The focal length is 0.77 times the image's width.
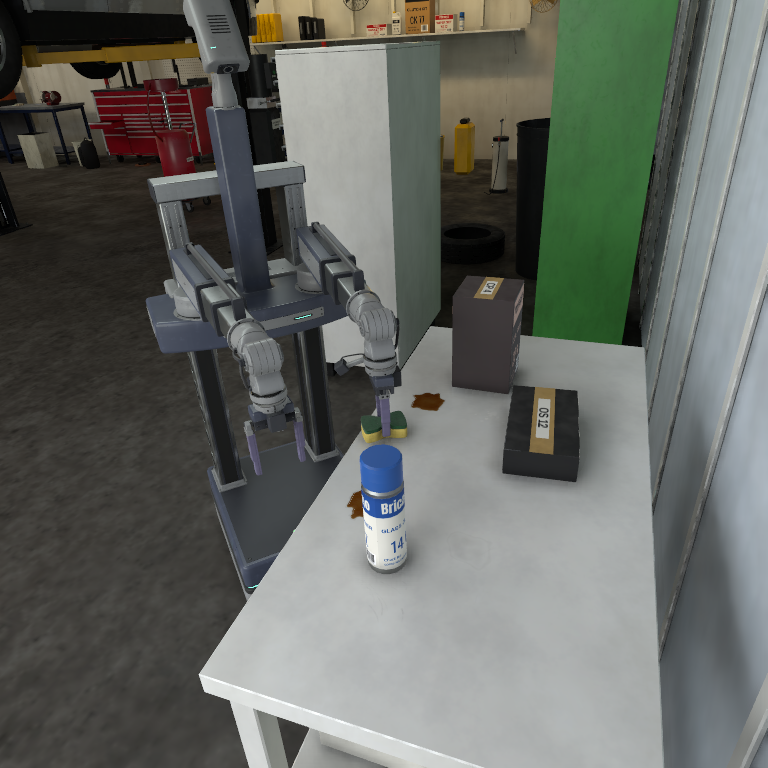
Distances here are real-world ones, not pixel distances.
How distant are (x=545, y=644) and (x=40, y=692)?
5.262ft

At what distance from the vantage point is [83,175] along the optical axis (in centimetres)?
932.1

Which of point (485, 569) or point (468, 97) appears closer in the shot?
point (485, 569)

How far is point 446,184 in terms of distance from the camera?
7.47m

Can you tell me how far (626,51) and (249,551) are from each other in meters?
2.60

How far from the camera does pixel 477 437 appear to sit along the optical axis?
1289mm

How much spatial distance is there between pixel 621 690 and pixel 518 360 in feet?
2.90

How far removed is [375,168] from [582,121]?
1.03 metres

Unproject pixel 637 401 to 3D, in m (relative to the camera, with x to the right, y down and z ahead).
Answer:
(0.587, 0.041, 1.382)

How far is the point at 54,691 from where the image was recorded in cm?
173.4

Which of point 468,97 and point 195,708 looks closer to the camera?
point 195,708

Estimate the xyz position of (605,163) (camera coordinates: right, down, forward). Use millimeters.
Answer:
(1065, -1060, 2869)

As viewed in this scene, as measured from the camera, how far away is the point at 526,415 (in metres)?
1.25

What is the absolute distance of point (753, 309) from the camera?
1.12m

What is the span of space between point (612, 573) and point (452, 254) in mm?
4042

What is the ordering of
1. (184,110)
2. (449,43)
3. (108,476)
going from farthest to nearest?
(184,110), (449,43), (108,476)

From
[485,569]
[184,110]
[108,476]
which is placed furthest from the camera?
[184,110]

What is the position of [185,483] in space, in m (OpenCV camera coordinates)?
(-0.845, 0.424, 2.542)

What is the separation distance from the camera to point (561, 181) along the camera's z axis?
2974mm

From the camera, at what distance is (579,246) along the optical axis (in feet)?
10.16

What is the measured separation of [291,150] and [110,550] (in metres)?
1.85

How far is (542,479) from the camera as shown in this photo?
3.797ft

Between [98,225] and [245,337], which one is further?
[98,225]
